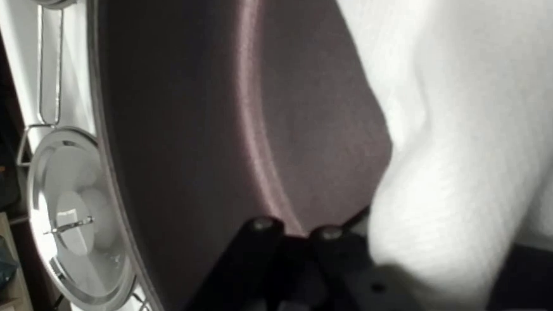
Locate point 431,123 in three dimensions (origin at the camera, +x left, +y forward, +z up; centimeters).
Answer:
(-3.7, 10.8, 0.8)

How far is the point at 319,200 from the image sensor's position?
0.698 ft

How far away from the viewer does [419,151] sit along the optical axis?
11.0cm

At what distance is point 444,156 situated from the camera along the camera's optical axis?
0.339 feet

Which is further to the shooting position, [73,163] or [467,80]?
[73,163]

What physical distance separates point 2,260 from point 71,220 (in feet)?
7.090

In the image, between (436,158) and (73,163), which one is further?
(73,163)

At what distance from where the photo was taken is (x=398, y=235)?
108 mm

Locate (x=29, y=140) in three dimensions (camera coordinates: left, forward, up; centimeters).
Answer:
(15.9, 32.0, 0.9)

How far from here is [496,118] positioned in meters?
0.098

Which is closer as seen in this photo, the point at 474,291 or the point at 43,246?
the point at 474,291

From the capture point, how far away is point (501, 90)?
0.098 m

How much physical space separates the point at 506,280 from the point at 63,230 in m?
0.243

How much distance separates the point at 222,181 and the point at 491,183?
0.154 meters

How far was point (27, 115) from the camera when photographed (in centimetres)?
32.0

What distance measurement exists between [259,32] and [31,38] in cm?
18.0

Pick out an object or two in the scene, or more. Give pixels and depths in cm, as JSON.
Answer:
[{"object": "cloth", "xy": [464, 117], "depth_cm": 10.2}]

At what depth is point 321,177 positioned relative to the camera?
21.1cm
